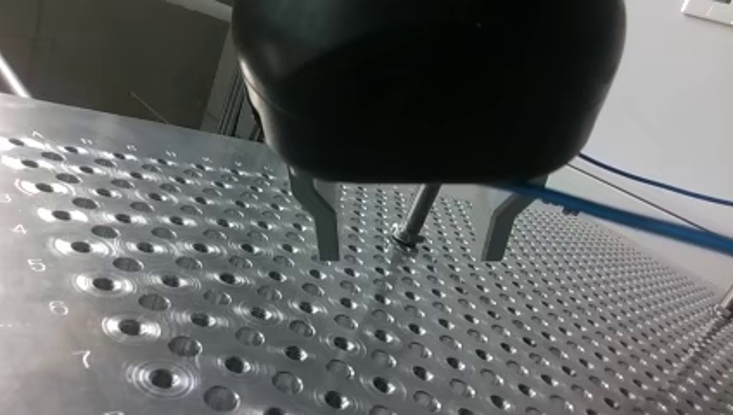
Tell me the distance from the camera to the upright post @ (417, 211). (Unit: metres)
0.28
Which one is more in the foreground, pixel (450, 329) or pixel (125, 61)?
pixel (450, 329)
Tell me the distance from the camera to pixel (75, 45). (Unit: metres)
2.12
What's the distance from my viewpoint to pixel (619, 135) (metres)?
1.29
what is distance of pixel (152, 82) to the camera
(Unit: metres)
2.41
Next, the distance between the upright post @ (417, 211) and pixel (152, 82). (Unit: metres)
2.45
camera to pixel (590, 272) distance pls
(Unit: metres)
0.40
